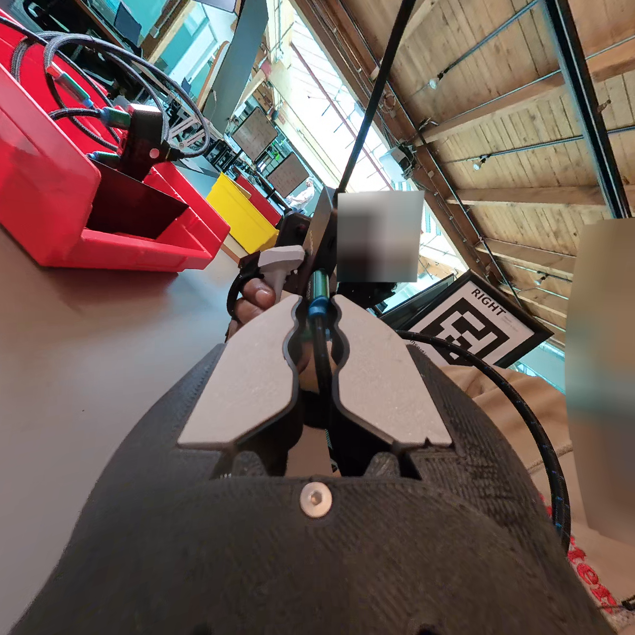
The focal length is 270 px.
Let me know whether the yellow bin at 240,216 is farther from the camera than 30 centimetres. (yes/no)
yes
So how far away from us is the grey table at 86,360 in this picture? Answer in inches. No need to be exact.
8 inches
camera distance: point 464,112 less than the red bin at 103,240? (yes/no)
no
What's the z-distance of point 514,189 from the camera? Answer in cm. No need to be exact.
379 centimetres
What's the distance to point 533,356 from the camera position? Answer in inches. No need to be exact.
193 inches
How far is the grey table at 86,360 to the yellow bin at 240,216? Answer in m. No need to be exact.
0.60 metres
